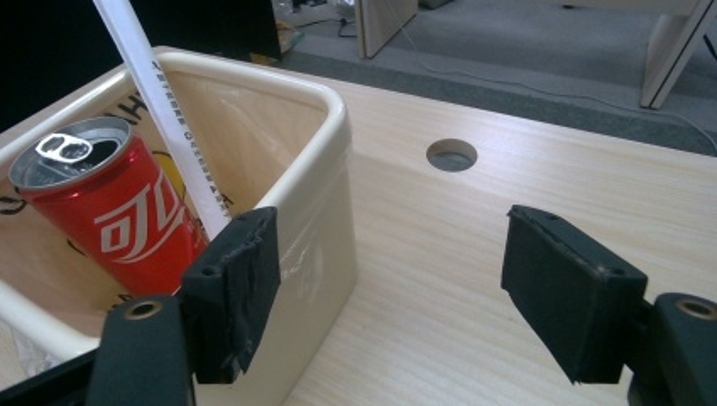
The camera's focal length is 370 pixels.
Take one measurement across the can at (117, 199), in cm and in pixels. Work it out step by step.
True size ≈ 5.4 cm
Edges: (78, 244), (153, 159)
Apparent size = sqrt((153 - 78)^2 + (244 - 159)^2) = 113 px
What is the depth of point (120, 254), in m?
0.19
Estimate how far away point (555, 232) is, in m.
0.08
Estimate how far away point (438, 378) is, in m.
0.23
